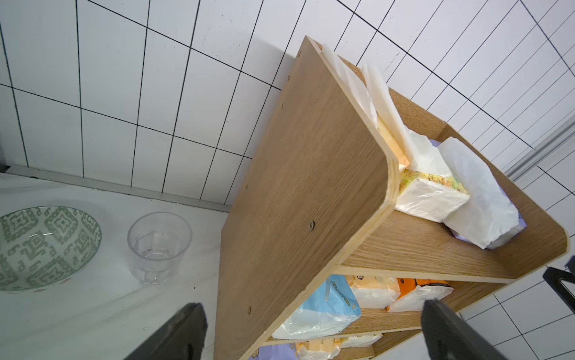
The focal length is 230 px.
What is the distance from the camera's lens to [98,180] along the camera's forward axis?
49.5 centimetres

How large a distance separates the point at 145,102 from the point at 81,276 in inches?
10.69

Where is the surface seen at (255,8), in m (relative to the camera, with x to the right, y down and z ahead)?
(-0.046, -0.242, 0.352)

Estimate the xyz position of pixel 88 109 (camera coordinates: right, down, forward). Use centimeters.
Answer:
(-33.2, -11.0, 41.4)

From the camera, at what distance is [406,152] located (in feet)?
0.750

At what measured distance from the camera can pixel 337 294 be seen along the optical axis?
0.267m

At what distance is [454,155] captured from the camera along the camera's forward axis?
287 millimetres

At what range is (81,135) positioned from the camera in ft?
1.434

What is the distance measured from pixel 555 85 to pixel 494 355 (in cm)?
79.9

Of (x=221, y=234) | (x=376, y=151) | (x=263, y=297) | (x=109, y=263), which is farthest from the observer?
(x=221, y=234)

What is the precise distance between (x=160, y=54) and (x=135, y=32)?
36mm

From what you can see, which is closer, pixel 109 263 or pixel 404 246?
pixel 404 246

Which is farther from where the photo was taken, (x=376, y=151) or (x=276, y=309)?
(x=276, y=309)

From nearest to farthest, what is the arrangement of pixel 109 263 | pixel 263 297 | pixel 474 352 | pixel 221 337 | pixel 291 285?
pixel 474 352, pixel 291 285, pixel 263 297, pixel 221 337, pixel 109 263

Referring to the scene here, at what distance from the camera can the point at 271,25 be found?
36.9 centimetres

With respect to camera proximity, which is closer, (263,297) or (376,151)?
(376,151)

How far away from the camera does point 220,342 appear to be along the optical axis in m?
0.357

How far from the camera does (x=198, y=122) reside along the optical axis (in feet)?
1.499

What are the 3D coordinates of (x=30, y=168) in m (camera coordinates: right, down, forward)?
(-0.461, -0.020, 0.456)

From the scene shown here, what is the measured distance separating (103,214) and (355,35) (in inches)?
21.11

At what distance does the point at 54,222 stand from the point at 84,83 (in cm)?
20.3

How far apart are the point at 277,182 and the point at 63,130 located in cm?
40.9

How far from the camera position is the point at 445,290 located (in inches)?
13.53
